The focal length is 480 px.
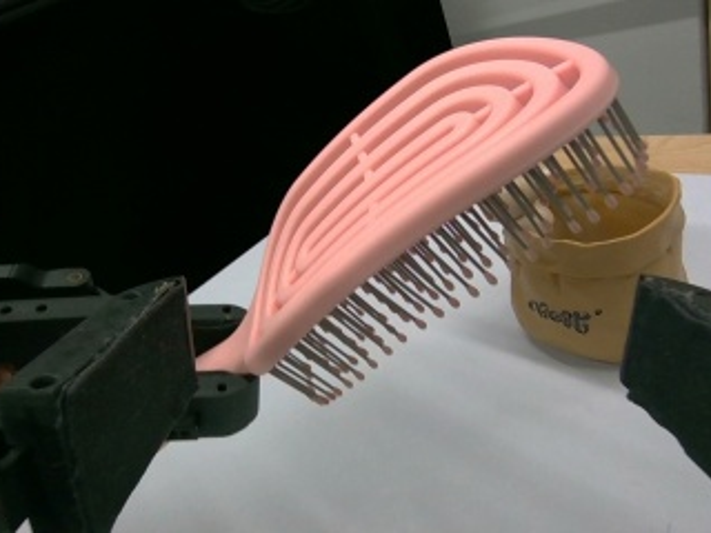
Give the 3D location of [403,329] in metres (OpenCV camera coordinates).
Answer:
(0.032, 0.042, 0.324)

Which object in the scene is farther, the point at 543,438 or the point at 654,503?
the point at 543,438

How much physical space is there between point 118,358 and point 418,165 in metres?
0.072

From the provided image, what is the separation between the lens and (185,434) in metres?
0.146

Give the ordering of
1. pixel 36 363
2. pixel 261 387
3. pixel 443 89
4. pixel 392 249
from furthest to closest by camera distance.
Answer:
pixel 261 387 > pixel 443 89 > pixel 392 249 > pixel 36 363

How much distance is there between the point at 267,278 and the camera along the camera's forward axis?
0.147m

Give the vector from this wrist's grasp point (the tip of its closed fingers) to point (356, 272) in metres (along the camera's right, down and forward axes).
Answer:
(-0.011, -0.005, -0.008)

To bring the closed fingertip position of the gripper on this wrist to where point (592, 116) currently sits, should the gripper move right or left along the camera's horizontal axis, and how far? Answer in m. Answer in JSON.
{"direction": "right", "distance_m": 0.034}

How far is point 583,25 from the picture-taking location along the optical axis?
127.6cm

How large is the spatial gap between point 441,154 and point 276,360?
2.67 inches

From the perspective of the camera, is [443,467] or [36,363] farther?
[443,467]

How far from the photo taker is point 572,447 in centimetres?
21.2

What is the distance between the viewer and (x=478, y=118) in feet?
0.356

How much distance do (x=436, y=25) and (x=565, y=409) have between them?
4.363 feet

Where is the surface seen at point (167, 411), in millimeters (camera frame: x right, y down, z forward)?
(-32, 25, 84)

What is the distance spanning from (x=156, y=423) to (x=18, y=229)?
3.827 ft

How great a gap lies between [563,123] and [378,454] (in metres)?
0.207

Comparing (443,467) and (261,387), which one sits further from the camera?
(261,387)

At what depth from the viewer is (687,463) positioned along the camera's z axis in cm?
18.8

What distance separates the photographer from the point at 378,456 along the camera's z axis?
0.251 metres

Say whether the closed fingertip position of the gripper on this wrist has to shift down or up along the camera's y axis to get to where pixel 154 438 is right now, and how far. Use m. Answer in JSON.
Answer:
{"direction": "down", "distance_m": 0.022}

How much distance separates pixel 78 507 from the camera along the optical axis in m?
0.062

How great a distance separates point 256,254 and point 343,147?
38.5 centimetres

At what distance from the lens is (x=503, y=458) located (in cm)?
22.2

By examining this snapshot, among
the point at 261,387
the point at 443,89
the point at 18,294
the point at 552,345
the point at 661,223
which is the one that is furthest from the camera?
the point at 261,387

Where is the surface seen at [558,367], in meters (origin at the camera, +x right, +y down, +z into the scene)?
(0.106, 0.053, 0.249)

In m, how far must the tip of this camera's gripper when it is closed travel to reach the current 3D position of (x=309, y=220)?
0.040
